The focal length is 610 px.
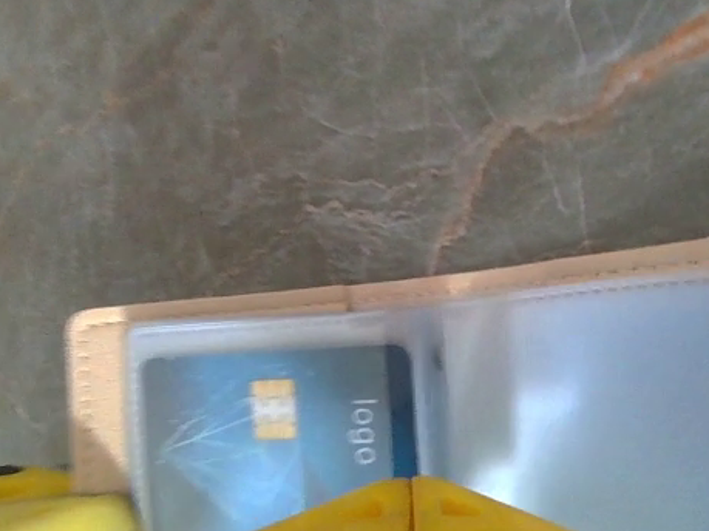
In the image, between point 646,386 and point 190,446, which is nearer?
point 646,386

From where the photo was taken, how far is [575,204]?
0.322 ft

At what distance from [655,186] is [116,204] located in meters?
0.186

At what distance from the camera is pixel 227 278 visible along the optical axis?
17.1 centimetres

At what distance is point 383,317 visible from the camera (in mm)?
111

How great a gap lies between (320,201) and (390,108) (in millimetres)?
28

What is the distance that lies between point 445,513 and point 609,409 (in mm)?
29

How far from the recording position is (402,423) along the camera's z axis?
10.5 cm

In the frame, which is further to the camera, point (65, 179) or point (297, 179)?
point (65, 179)

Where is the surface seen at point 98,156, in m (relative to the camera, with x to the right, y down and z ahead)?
(-0.094, -0.040, 0.234)

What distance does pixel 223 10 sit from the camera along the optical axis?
17.7cm

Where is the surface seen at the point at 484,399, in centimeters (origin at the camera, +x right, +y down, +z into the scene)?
(2.2, 2.2, 9.8)

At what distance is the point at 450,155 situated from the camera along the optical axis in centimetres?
11.7

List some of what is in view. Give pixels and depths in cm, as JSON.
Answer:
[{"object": "blue card", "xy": [275, 432], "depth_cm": 11.1}]

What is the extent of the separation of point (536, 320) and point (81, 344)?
0.300 feet

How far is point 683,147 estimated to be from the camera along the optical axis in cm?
8.6

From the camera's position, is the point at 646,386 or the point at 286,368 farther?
the point at 286,368

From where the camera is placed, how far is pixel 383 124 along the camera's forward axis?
0.130 m
